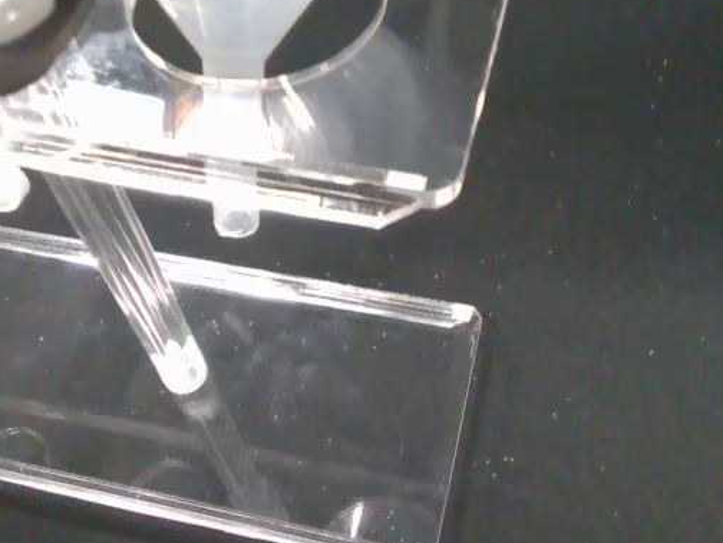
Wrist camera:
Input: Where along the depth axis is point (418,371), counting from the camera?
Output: Depth: 30.6 centimeters.
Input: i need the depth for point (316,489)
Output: 28.6 centimeters or so.
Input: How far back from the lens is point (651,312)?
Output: Point (651,312) sits about 31.5 centimeters away.
